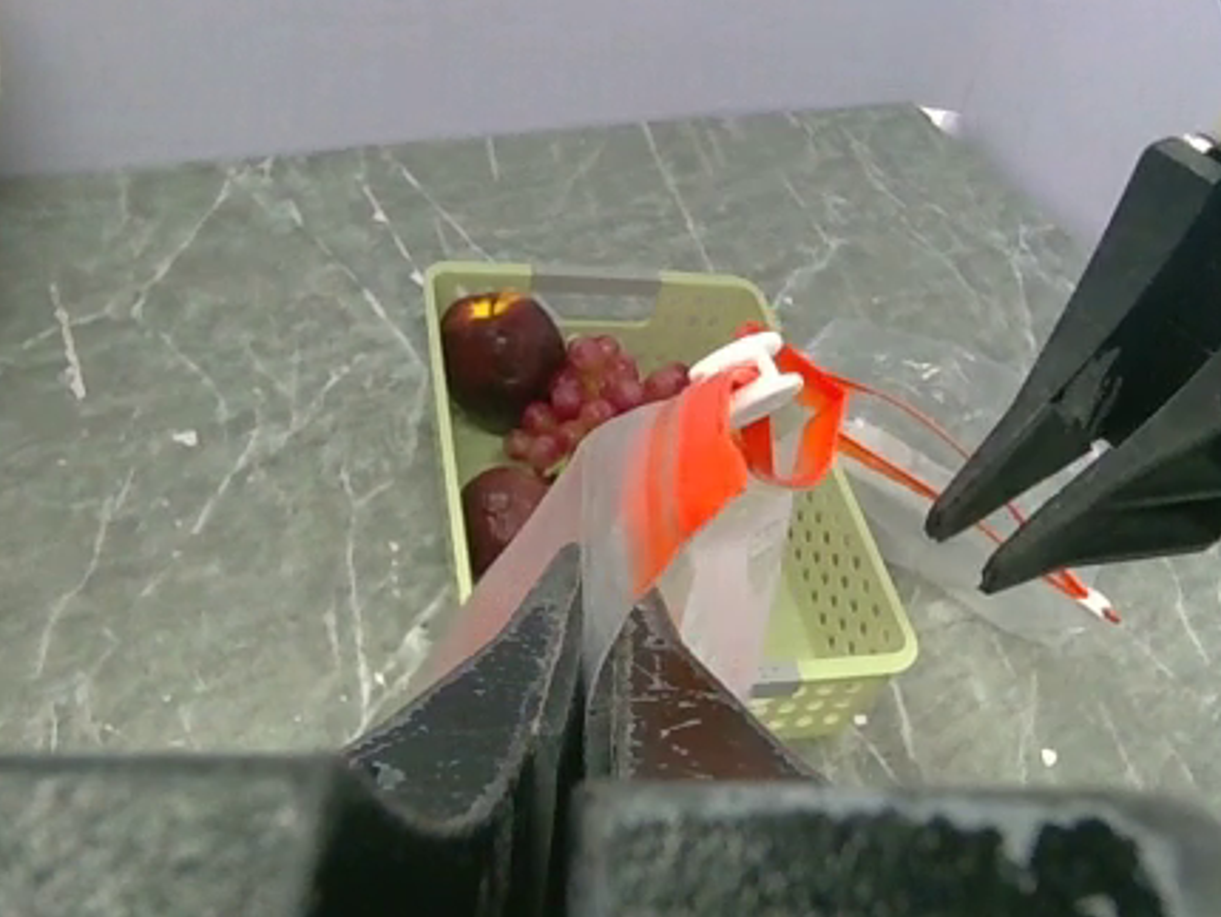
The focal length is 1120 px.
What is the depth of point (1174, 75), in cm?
95.3
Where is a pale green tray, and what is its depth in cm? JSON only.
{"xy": [822, 691], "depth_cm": 51.7}
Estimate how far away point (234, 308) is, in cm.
70.2
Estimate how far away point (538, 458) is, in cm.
61.5
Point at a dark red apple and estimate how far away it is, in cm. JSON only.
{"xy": [501, 342], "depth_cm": 61.6}
